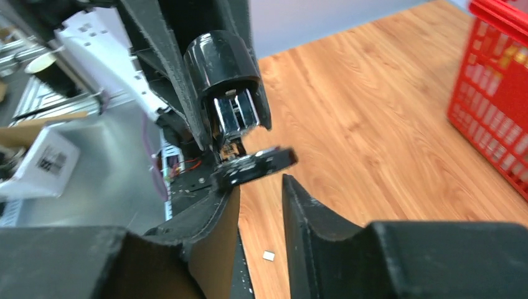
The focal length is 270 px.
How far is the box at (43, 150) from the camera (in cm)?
58.8
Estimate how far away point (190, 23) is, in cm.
16.3
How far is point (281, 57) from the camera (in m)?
0.731
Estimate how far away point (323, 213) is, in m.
0.088
